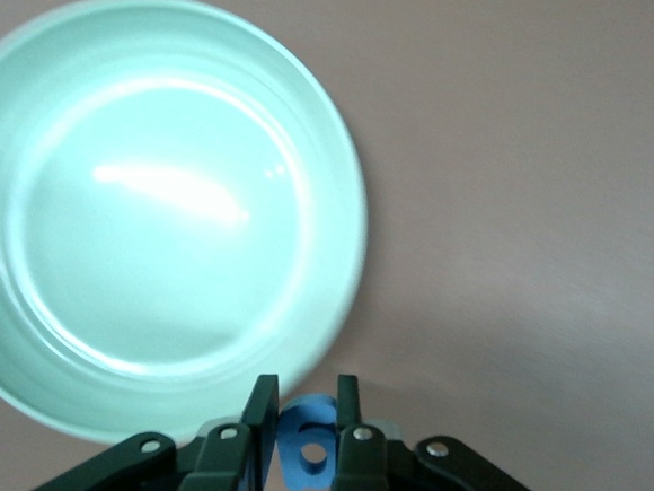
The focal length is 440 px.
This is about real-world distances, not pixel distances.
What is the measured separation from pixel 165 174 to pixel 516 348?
0.195m

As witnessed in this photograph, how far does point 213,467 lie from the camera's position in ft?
0.320

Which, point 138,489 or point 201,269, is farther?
point 201,269

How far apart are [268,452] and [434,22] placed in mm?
211

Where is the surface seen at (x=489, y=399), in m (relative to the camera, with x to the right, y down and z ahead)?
(0.082, 0.077, 0.217)

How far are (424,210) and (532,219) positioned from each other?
2.17 inches

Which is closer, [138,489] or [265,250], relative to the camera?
[138,489]

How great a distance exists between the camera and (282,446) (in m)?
0.150

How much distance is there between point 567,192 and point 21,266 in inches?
10.77

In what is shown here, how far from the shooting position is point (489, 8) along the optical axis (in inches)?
8.73

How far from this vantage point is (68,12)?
19.7 cm

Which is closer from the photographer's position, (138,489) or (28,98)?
(138,489)

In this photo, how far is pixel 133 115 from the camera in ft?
0.711

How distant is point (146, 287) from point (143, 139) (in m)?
0.073

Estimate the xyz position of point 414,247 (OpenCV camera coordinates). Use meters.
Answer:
(0.044, 0.001, 0.219)

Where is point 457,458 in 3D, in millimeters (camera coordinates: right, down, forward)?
(32, 52, 105)

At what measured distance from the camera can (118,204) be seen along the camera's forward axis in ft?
0.708

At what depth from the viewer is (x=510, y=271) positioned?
21.8cm

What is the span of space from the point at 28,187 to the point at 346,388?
0.184 m

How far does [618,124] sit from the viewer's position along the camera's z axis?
219 mm

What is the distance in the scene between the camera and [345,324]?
0.218 m
